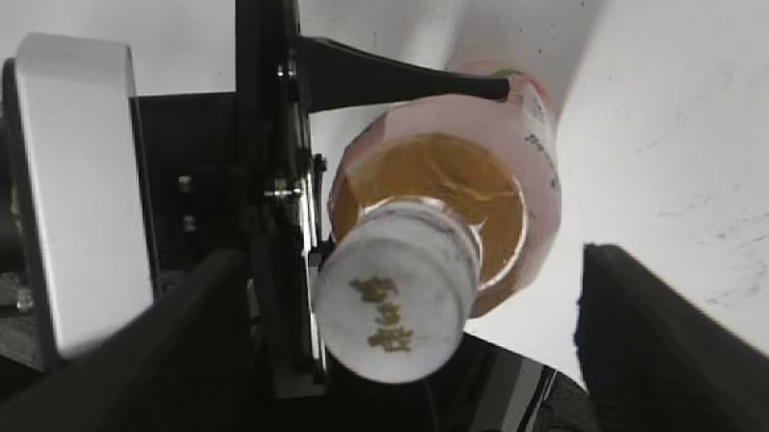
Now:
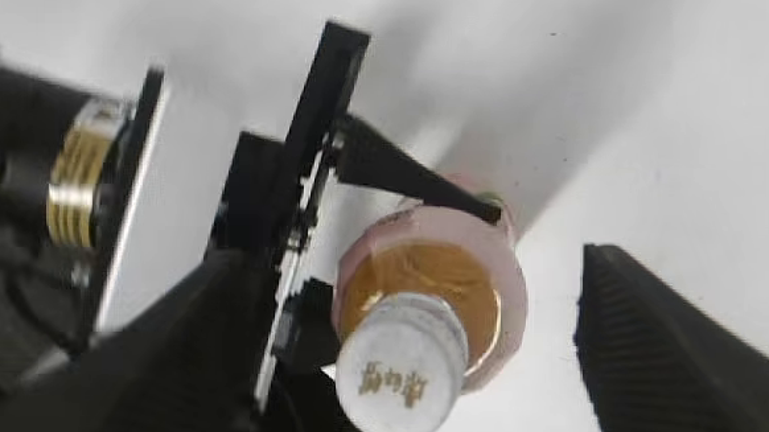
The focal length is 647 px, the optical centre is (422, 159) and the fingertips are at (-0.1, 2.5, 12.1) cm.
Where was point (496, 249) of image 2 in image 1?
[498, 126]
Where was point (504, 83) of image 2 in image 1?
out of view
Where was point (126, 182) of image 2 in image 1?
[25, 187]
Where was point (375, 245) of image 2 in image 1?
[349, 166]
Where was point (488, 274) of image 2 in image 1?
[492, 158]
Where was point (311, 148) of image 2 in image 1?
[266, 88]
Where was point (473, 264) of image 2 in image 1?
[470, 154]
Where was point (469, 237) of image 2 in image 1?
[460, 123]
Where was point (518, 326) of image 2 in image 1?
[553, 208]
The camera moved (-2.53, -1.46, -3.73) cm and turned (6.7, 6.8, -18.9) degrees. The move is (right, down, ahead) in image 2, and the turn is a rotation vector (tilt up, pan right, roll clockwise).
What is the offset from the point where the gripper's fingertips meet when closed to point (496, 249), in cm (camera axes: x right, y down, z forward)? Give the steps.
Match in image 1: (498, 126)
Lens distortion: small
Corrected for the turn = (498, 126) rotated by (-6.7, -6.8, 18.9) degrees = (416, 214)
Shift in x = 416 - 496 = -80 px
Pixels from centre = 416 - 422 = -6 px
Depth = (focal length × move right - pixels from centre × move ahead) / shift = (647 × (-2.53) - (-6) × (-3.73)) / (-80) = (-1636.91 - 22.38) / (-80) = -1659.29 / (-80) = 20.7 cm
Right of the camera = (x - centre x) × depth / focal length = (496 - 422) × 20.7 / 647 = 2.4 cm
Down from the camera = (y - centre y) × depth / focal length = (249 - 159) × 20.7 / 647 = 2.9 cm
Offset = (right, down, depth) - fingertips = (2.4, 2.9, 20.7) - (-0.1, 2.5, 12.1) = (2.5, 0.4, 8.6) cm
Between the fingers? no
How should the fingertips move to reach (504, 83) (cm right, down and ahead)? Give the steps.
Match in image 1: out of view, so can't triangulate
Estimated depth ≈ 36.1 cm
Right of the camera = (x - centre x) × depth / focal length = (504 - 422) × 36.1 / 647 = 4.6 cm
Down from the camera = (y - centre y) × depth / focal length = (83 - 159) × 36.1 / 647 = -4.2 cm
Offset = (right, down, depth) - fingertips = (4.6, -4.2, 36.1) - (-0.1, 2.5, 12.1) = (4.7, -6.7, 24.0) cm
Between the fingers? no
